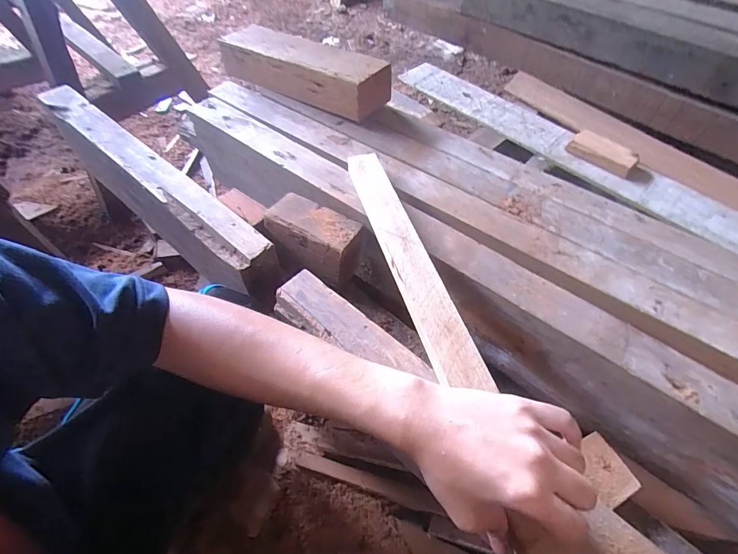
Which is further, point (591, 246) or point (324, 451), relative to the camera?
point (324, 451)

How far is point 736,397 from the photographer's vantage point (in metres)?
0.35

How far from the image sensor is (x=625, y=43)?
0.82 meters

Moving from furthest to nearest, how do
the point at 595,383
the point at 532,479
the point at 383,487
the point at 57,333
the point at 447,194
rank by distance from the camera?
the point at 383,487 > the point at 447,194 > the point at 595,383 > the point at 57,333 > the point at 532,479

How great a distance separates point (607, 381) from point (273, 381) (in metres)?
0.33

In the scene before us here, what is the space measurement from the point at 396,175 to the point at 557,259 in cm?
23.1

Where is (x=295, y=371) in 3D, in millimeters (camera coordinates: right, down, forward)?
(-53, 67, 277)

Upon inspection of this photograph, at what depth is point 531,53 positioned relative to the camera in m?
0.96

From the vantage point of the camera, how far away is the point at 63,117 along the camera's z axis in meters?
0.63

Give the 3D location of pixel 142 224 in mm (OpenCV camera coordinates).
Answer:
(-655, -151, 1117)

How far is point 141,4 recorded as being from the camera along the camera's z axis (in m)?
0.89

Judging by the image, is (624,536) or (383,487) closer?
(624,536)

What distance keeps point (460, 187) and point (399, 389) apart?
332 millimetres

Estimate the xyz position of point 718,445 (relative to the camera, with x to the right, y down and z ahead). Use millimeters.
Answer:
(316, 153, 349)

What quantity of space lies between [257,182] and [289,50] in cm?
22.8

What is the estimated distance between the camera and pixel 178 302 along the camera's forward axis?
0.30m

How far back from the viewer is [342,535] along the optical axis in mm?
596

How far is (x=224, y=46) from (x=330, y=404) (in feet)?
2.15

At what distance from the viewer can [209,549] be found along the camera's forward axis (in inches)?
23.80

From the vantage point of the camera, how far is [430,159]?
553 mm

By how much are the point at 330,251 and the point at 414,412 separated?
251mm

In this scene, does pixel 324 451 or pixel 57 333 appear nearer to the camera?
pixel 57 333

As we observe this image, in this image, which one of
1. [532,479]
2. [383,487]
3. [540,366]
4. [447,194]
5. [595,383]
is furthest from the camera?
[383,487]
